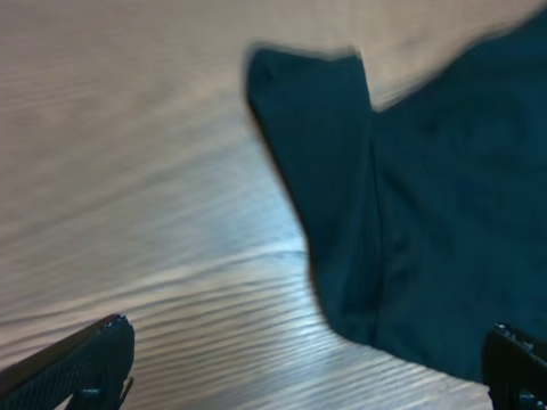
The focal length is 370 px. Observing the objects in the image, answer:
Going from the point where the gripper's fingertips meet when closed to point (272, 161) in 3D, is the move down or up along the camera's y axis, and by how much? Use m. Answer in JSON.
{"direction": "up", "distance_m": 0.063}

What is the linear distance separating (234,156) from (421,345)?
0.166m

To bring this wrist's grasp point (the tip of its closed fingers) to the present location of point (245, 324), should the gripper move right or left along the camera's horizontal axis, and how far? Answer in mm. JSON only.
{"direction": "left", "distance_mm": 25}

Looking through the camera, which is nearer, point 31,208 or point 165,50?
point 31,208

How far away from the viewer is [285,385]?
21.1cm

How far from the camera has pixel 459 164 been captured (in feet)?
0.810

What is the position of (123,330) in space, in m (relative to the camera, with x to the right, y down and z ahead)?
(-0.037, 0.031, 0.096)

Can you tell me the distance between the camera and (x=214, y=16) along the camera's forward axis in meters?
0.269

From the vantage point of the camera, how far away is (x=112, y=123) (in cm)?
24.7

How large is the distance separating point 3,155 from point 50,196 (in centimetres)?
3.9

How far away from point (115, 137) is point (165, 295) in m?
0.105

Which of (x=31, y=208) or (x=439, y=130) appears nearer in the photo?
(x=31, y=208)

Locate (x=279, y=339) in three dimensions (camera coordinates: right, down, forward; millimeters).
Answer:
(4, 79, 217)

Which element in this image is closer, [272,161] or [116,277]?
[116,277]

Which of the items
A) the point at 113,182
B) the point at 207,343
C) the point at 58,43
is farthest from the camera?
the point at 58,43

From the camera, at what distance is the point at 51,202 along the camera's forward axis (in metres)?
0.233

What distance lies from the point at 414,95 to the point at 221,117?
0.452 feet

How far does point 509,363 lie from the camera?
0.078 meters

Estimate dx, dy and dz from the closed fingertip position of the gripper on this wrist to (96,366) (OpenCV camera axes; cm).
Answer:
(-4.7, 0.1, -1.1)

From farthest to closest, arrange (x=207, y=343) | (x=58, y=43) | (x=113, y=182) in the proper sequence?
(x=58, y=43) → (x=113, y=182) → (x=207, y=343)

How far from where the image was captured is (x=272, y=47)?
265 millimetres

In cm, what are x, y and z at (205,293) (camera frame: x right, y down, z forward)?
(-3.9, 5.2, 22.3)

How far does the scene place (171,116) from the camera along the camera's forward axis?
249 mm

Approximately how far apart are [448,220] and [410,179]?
0.122 feet

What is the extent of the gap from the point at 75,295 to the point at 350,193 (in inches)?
6.80

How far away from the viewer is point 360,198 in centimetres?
23.6

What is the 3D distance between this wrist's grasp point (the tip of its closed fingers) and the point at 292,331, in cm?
13.0
